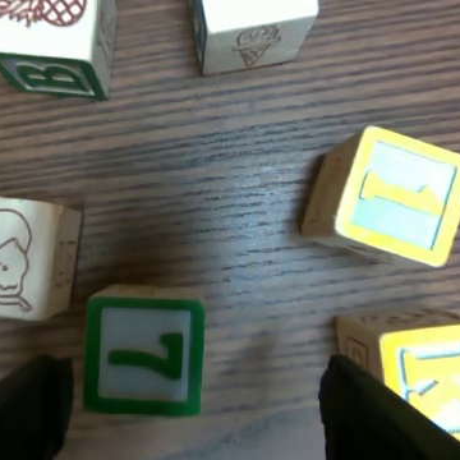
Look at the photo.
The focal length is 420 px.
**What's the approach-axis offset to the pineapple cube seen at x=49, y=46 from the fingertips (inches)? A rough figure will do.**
2 in

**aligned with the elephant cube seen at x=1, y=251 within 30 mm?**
nope

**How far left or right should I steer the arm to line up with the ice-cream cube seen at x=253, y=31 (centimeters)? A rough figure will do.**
right by 2 cm

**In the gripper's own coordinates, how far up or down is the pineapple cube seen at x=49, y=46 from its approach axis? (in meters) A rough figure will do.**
up by 0.07 m

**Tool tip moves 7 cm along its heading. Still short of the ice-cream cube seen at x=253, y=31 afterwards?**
nope

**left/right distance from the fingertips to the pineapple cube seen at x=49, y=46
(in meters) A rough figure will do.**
left by 0.03 m

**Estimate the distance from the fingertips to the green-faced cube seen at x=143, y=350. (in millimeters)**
12 mm

